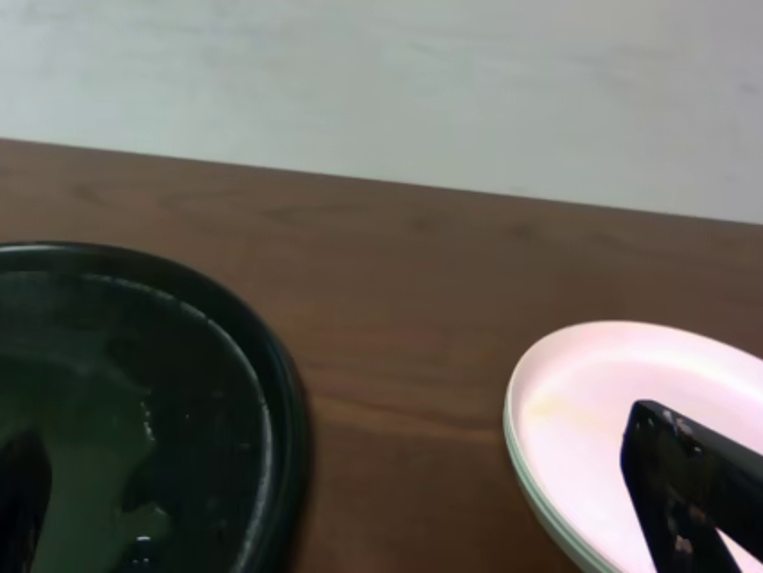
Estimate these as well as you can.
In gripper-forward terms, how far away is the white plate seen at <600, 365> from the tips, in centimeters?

21.7 centimeters

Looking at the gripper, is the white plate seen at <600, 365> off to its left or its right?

Right

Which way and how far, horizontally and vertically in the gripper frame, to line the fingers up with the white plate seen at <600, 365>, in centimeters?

16.8 centimeters to the right and 13.8 centimeters down

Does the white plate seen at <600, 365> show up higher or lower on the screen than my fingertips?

Higher

